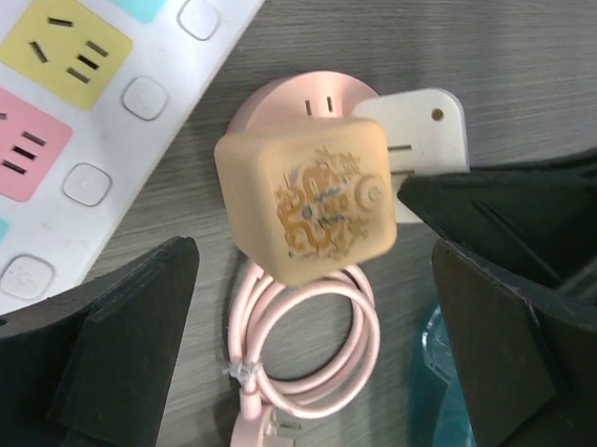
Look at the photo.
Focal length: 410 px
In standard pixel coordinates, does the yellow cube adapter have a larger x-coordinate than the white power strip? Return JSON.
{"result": "yes"}
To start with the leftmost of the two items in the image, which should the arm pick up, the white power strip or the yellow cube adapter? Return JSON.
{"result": "the white power strip"}
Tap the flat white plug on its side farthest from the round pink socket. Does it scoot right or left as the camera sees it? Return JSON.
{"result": "left"}
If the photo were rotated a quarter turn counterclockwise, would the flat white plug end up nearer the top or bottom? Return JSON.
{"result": "top"}
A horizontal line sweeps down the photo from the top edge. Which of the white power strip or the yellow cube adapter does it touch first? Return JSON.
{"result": "the white power strip"}
